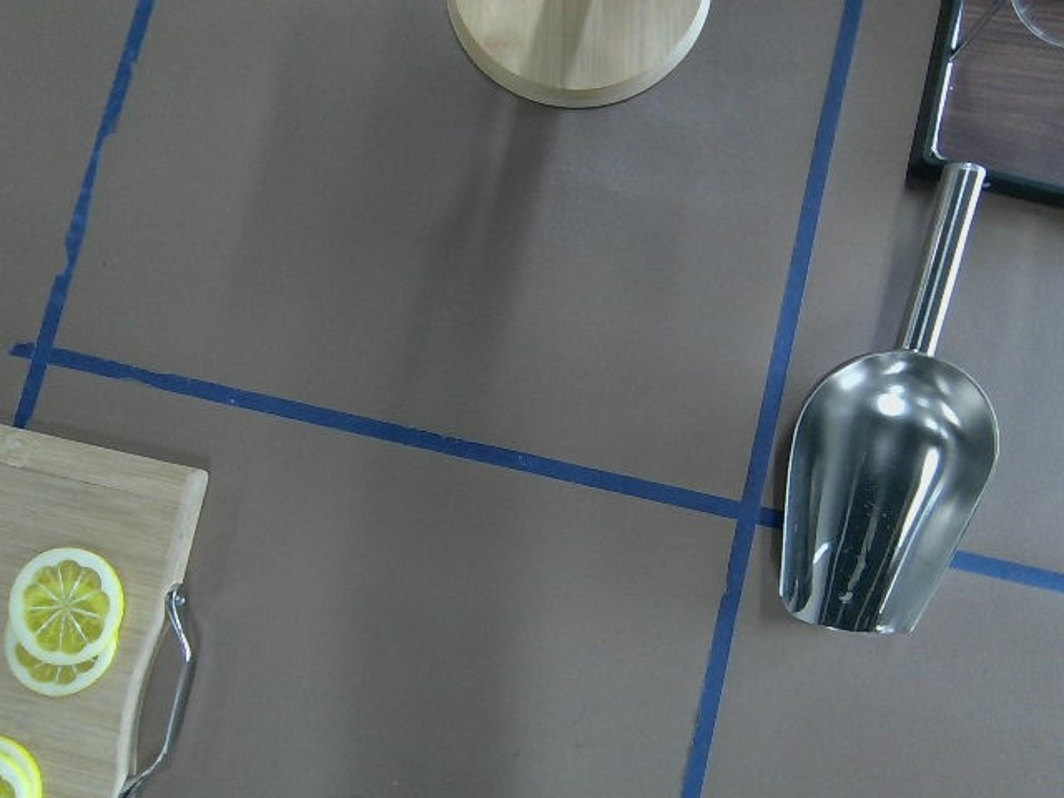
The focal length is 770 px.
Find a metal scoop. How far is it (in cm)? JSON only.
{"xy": [895, 436], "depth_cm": 37.4}
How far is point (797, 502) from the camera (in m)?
0.391
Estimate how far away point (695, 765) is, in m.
0.399
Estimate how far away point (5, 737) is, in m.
0.393
